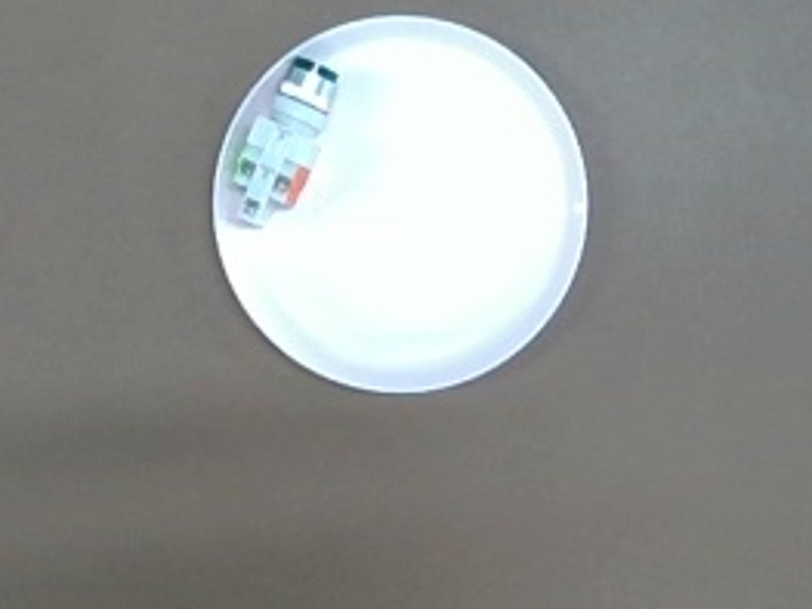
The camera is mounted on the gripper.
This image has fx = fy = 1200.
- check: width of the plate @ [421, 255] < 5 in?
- nope
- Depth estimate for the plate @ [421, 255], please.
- 60 cm
